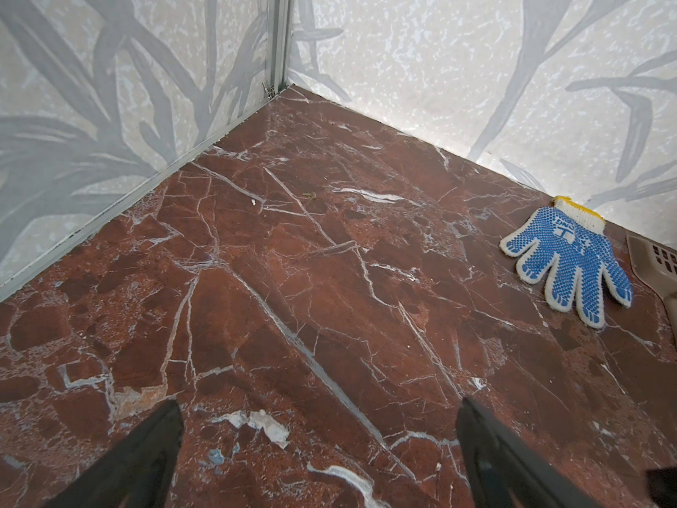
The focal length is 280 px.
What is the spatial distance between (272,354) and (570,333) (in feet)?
1.040

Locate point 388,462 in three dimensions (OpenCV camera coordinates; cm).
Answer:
(3.5, 14.0, 20.9)

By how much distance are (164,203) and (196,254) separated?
0.243 ft

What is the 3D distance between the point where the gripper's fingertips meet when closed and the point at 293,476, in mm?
131

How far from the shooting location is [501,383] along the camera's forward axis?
0.269 meters

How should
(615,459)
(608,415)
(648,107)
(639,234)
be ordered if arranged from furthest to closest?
(639,234), (648,107), (608,415), (615,459)

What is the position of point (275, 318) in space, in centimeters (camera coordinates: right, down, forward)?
(-5.7, 5.3, 24.8)

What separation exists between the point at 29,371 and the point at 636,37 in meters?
0.702

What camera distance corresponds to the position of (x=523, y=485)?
2.68 inches

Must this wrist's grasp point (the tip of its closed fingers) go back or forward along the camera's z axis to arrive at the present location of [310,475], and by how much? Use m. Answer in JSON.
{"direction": "forward", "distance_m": 0.097}

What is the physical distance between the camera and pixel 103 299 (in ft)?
0.716

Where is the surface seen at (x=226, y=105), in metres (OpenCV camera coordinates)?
(-0.189, -0.233, 0.462)

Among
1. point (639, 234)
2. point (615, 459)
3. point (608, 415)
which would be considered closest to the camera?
point (615, 459)

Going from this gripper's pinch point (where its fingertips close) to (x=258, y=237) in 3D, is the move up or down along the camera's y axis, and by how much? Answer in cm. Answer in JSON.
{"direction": "up", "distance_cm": 6.7}

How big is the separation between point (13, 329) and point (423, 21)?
58.1 centimetres

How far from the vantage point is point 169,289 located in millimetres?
238

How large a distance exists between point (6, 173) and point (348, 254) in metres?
0.316

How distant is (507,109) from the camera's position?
47.5cm

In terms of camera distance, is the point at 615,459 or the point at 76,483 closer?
the point at 76,483

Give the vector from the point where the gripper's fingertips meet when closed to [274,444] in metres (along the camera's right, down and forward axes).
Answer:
(-0.037, 0.073, 0.102)

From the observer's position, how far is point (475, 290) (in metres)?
0.329

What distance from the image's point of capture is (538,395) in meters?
0.272

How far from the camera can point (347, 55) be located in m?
0.498

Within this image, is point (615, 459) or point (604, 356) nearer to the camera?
point (615, 459)

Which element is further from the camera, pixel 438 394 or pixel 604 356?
pixel 604 356

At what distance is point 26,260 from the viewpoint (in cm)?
26.1

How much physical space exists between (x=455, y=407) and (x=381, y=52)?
492 millimetres
